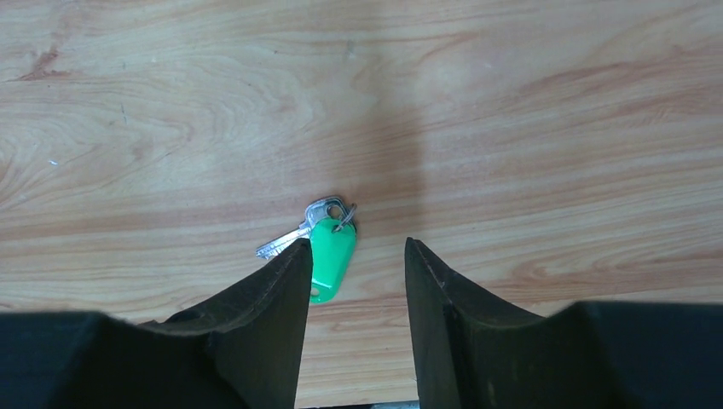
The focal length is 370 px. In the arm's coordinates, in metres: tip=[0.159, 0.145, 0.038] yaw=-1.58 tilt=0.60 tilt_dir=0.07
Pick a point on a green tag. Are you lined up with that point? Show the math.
Green tag: at (332, 244)
Spot straight below the gripper: (348, 225)
Error right in the image ~ -0.008 m
Error up in the image ~ -0.010 m
Image right, in the arm's axes = (cos(yaw), sin(yaw)) = (cos(-1.58), sin(-1.58)) = (-0.009, -1.000)
Image up, in the arm's axes = (-sin(yaw), cos(yaw)) = (1.000, -0.009)
Move = error right * image right + error up * image up = -0.008 * (-0.009, -1.000) + (-0.010) * (1.000, -0.009) = (-0.010, 0.008) m
Target = tip + move = (0.159, 0.145) + (-0.010, 0.008) = (0.149, 0.153) m
Distance to move = sqrt((-0.010)**2 + 0.008**2) = 0.013 m
Lined up (within 0.02 m)? 0.013 < 0.02, so yes
